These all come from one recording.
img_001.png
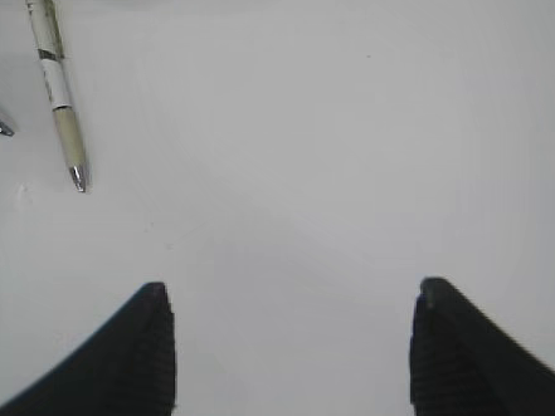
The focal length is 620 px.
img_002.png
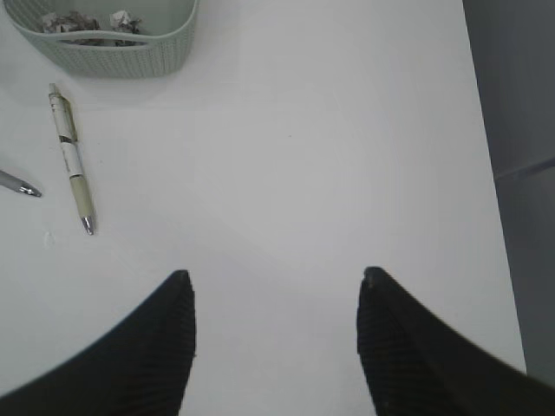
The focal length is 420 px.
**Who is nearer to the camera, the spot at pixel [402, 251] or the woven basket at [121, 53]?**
the woven basket at [121, 53]

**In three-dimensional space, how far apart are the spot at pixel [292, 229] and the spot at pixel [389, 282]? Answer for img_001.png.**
~7.3 cm

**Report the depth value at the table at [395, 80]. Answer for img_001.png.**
~42.4 cm

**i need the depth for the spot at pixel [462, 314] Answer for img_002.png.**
~43.1 cm

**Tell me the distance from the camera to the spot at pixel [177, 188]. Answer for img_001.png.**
~40.5 cm

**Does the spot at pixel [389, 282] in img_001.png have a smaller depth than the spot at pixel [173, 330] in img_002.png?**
no

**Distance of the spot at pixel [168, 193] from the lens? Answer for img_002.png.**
~40.8 cm

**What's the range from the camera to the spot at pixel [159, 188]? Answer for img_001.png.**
~40.4 cm

